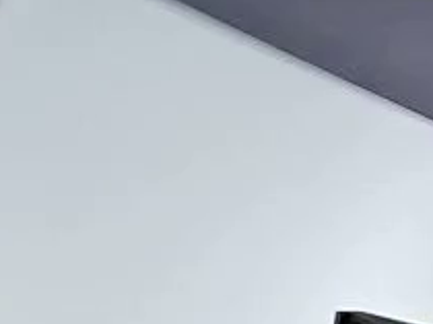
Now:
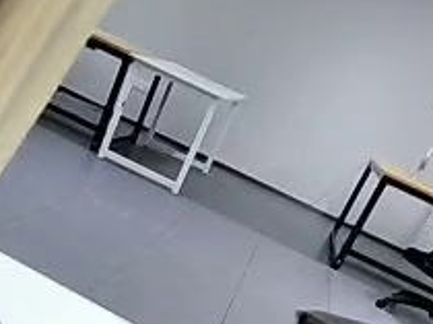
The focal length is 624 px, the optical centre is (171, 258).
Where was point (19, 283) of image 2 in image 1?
[143, 6]
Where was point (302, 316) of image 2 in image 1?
on the gripper
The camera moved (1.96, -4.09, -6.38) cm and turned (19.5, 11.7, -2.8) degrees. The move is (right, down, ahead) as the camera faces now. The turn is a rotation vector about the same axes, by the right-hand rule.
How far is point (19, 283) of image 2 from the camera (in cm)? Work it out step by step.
Same point in image 1: (143, 6)
Lens distortion: small
Without the rotation = (143, 6) rotated by (-19.5, -11.7, 2.8) degrees = (25, 224)
Parallax in y = 224 - 283 = -59 px
Pixels from centre = 224 - 258 = -34 px
Depth = (focal length · move down - pixels from centre · move ahead) / parallax = (624 · (-4.09) - (-34) · (-6.38)) / (-59) = (-2552.16 - 216.92) / (-59) = -2769.08 / (-59) = 46.9 cm
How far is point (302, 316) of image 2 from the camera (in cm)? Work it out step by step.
Same point in image 1: it moves with the camera, so can't triangulate
Estimated depth ≈ 10.1 cm
